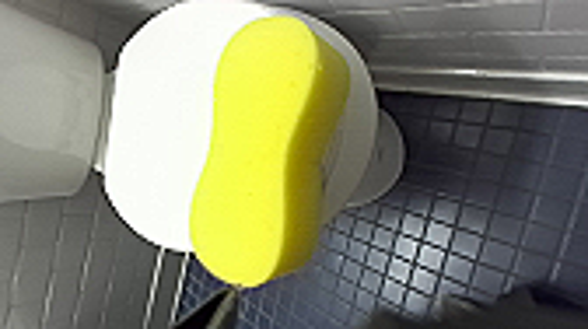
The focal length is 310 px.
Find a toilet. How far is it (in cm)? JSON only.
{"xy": [120, 124], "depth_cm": 56.7}
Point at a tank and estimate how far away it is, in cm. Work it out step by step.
Position in the image: (50, 71)
Edges: (52, 29), (52, 194)
Apparent span = 194 − 29 = 165 px
Physical span ≈ 28.5 cm
Distance from the camera = focal length × physical span ÷ apparent span = 310 × 28.5 ÷ 165 = 53.5 cm
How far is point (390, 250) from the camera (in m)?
0.693
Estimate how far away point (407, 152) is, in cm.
68.1
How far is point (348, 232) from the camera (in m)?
0.768
